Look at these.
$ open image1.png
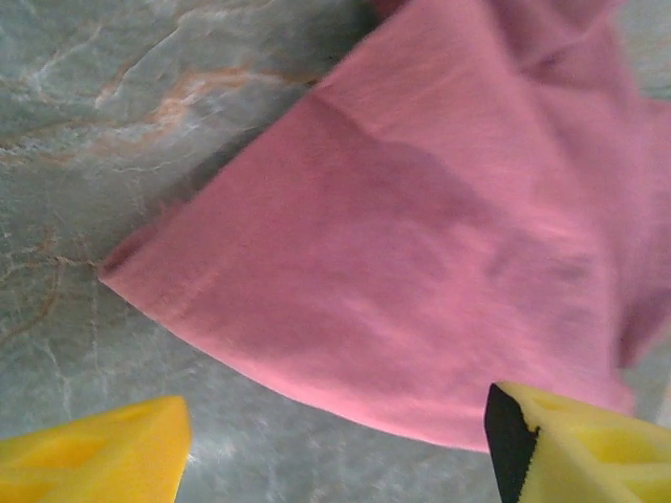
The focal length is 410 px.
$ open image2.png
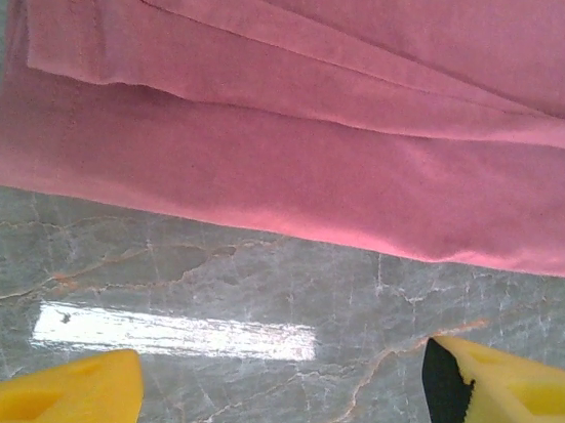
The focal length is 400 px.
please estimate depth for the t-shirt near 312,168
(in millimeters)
184 millimeters

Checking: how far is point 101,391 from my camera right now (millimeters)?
71 millimeters

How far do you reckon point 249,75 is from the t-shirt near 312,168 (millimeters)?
49 millimeters

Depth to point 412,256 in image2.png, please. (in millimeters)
208 millimeters

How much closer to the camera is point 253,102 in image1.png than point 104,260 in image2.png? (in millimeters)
34 millimeters

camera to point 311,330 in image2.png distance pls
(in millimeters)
205 millimeters

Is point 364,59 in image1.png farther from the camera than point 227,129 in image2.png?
no

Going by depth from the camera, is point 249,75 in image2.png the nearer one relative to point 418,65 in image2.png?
yes

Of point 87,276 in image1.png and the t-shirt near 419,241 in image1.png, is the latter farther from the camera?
yes

